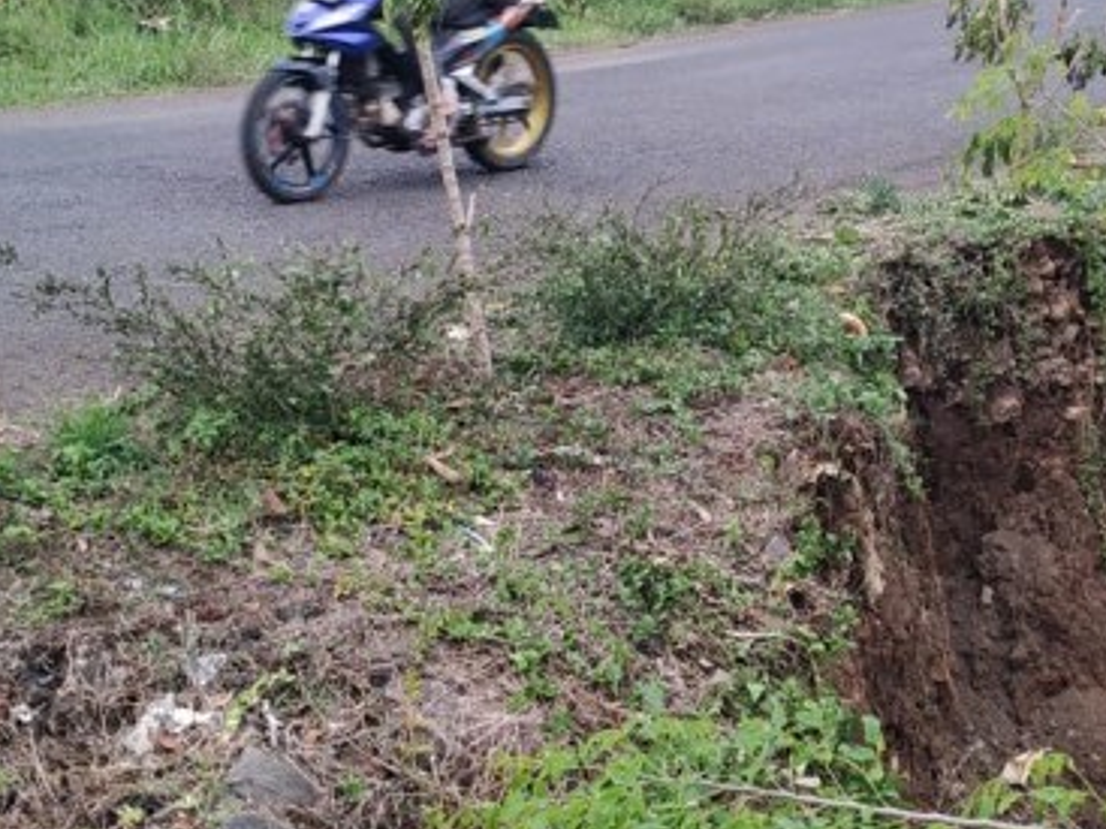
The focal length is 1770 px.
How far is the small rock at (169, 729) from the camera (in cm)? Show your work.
Endpoints: (128, 751), (213, 710)
Real span ~ 18.0 cm
Span in the image = sqrt((213 - 128)**2 + (751 - 710)**2) = 94 px
Distance = focal length * real span / span in the image = 1770 * 18.0 / 94 = 338.9 cm
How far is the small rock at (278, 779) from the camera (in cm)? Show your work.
Endpoints: (233, 763), (315, 805)
Real span ~ 16.9 cm
Span in the image = sqrt((315 - 233)**2 + (805 - 763)**2) = 92 px
Distance = focal length * real span / span in the image = 1770 * 16.9 / 92 = 325.1 cm
